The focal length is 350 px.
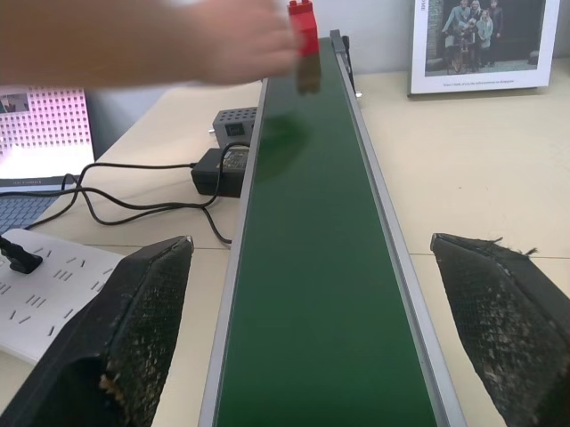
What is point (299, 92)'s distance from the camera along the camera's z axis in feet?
1.283

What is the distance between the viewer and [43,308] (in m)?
0.266

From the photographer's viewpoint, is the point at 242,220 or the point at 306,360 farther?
the point at 242,220

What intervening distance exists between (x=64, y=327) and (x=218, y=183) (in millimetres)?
312

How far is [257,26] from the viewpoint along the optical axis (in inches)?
11.82

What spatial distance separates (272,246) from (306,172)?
8.0 centimetres

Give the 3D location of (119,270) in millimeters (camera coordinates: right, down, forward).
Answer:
(-34, 12, 73)

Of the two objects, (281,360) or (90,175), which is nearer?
(281,360)

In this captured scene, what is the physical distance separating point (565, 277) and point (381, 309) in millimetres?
164

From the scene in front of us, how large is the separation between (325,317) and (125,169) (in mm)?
405

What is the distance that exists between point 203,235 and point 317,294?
0.626 feet

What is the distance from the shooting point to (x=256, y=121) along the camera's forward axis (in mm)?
351

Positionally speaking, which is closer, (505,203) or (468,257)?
(468,257)

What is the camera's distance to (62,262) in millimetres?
302

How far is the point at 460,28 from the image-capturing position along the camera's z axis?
0.451m

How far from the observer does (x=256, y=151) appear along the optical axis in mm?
303

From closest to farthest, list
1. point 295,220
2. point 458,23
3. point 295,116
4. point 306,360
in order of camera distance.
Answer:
point 306,360 → point 295,220 → point 295,116 → point 458,23

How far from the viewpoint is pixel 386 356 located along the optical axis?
5.71 inches

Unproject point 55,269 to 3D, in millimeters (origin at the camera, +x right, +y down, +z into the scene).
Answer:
(-196, 47, 298)

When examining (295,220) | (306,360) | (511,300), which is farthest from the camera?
(295,220)

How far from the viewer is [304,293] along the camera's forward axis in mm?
178

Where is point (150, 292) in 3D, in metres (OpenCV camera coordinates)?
(-0.027, 0.016, 0.070)

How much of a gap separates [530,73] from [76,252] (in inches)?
22.02
